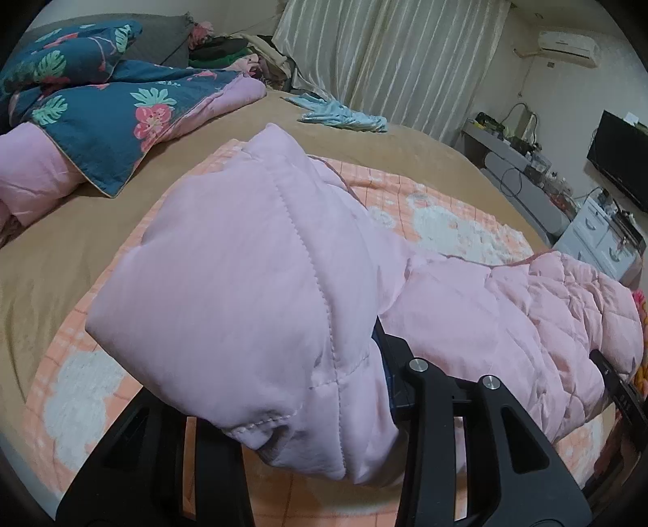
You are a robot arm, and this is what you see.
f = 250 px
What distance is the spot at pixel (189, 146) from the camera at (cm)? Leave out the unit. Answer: 55.1
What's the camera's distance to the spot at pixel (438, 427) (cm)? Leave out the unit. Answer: 4.7
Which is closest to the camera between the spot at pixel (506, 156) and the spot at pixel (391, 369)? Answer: spot at pixel (391, 369)
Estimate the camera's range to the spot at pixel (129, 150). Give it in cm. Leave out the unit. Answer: 36.9
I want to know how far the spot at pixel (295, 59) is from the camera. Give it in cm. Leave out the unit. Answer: 192.6
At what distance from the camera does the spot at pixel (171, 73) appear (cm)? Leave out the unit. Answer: 62.4
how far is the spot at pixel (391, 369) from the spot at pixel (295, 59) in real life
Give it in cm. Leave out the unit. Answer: 277.3
